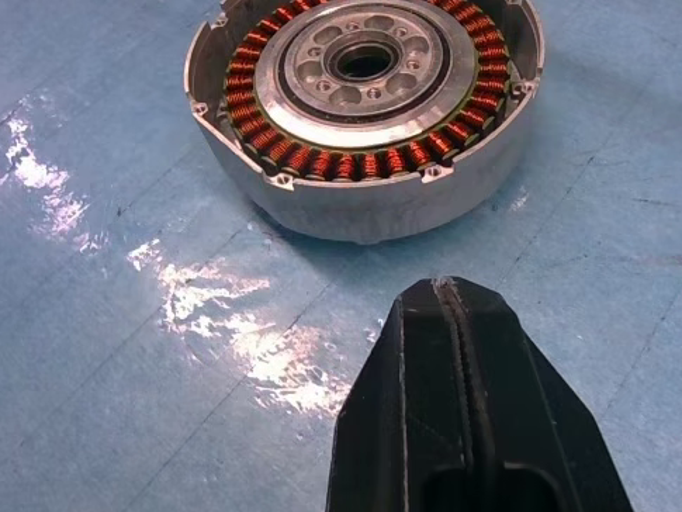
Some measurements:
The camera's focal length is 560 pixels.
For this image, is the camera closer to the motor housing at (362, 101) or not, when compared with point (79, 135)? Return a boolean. true
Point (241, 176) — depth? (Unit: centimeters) 15 cm
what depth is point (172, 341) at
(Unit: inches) 6 in
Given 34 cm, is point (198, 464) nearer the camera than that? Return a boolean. true
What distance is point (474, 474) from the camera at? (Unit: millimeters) 61 mm
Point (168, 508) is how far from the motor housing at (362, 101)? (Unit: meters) 0.11 m
